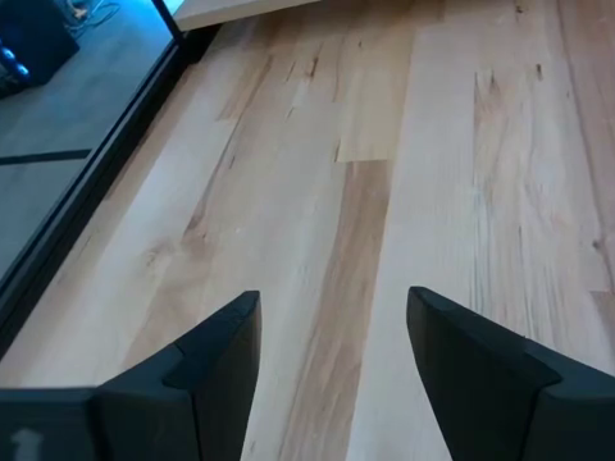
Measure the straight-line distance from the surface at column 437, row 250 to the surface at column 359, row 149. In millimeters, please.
They're about 93 millimeters apart.

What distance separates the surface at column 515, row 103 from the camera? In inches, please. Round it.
Roughly 10 inches from the viewpoint.

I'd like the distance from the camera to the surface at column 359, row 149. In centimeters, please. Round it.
The camera is 27 centimeters from the surface at column 359, row 149.

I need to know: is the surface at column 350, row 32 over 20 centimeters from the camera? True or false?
True.

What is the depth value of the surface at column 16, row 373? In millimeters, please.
Approximately 242 millimeters.

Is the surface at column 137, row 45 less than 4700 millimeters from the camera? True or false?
True.

